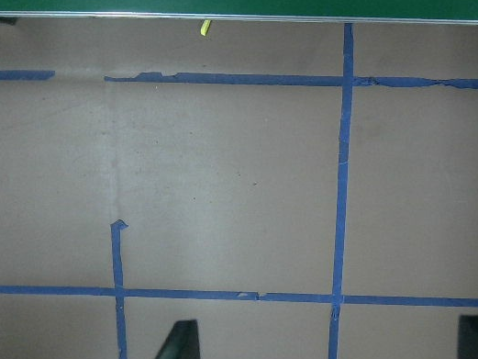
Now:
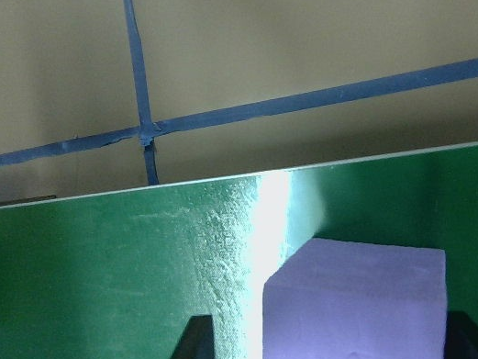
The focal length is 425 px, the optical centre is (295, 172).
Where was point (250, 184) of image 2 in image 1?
out of view
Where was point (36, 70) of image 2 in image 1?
out of view
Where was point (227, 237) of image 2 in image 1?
out of view
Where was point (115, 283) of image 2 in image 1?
out of view
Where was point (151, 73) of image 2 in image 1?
out of view
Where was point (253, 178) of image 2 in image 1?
out of view
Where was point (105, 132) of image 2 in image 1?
out of view
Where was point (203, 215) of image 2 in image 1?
out of view
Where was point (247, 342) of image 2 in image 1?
out of view
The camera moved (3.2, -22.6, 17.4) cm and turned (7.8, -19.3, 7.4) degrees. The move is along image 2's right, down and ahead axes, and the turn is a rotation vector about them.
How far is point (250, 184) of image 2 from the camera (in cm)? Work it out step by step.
In image 1: out of view, so can't triangulate
Depth ~ 20.5 cm
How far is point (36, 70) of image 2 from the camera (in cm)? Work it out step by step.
In image 1: out of view, so can't triangulate
Depth ~ 33.7 cm
